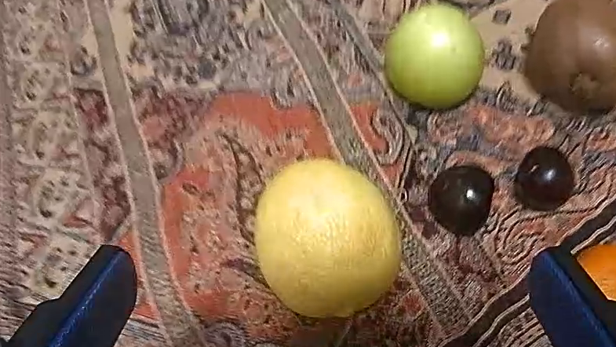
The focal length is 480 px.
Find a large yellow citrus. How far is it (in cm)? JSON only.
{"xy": [327, 237], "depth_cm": 15.8}
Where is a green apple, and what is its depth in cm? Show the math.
Location: (435, 55)
Opposite edges: (434, 2), (434, 110)
Apparent span = 110 - 2 = 108 px
Actual span ≈ 5.0 cm
Depth = focal length × actual span / apparent span = 480 × 5.0 / 108 = 22.2 cm
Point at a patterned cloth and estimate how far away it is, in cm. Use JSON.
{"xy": [182, 67], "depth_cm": 25.7}
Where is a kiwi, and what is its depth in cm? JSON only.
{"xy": [582, 52], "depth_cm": 19.8}
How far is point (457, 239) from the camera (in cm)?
19.8
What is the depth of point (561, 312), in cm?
9.2
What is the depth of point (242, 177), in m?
0.221
